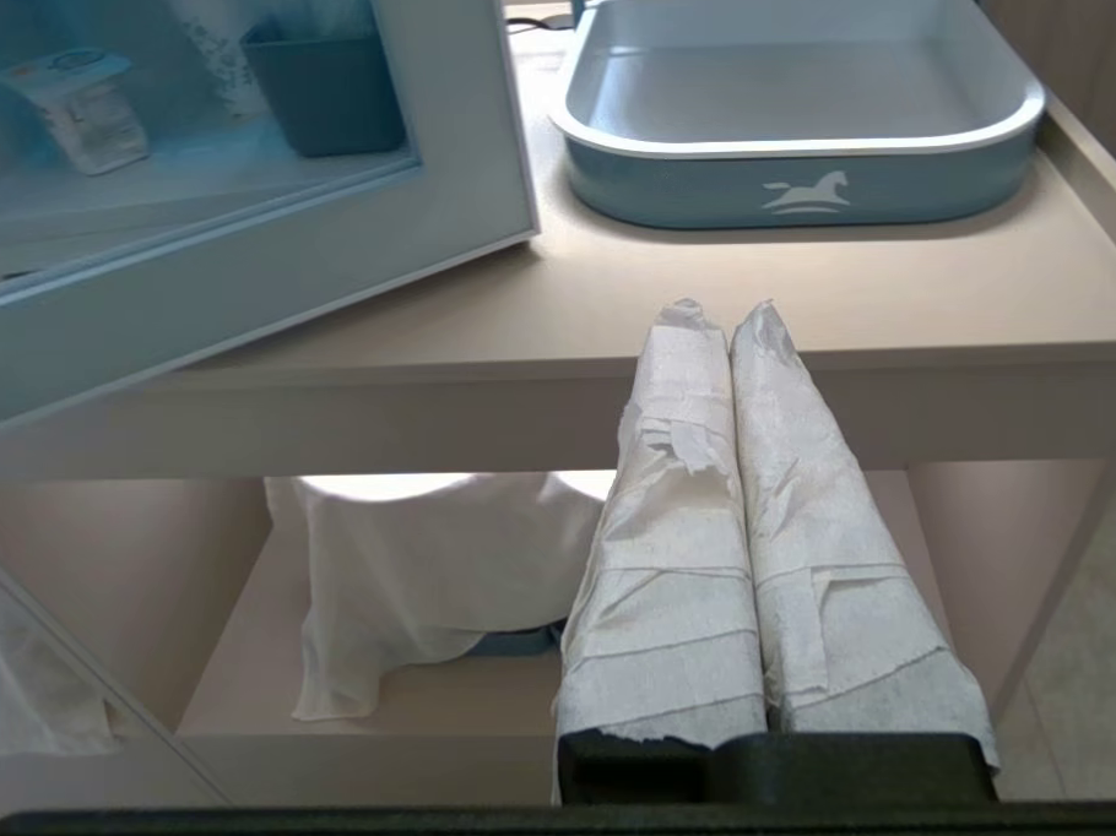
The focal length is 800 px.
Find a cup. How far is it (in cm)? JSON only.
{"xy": [75, 106], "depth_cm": 49.8}
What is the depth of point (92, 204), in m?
0.50
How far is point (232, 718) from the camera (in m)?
0.82
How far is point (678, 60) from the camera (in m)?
0.75
